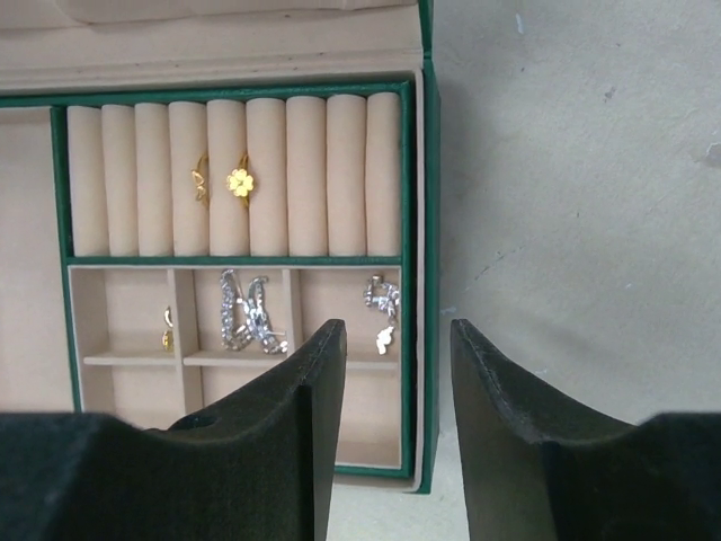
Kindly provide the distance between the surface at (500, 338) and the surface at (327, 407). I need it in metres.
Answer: 0.152
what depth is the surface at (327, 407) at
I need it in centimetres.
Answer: 10.8
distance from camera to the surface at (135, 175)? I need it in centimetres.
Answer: 21.2
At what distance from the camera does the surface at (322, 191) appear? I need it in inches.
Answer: 7.7
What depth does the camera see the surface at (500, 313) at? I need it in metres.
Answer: 0.237
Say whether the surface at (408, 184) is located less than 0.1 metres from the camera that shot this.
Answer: no
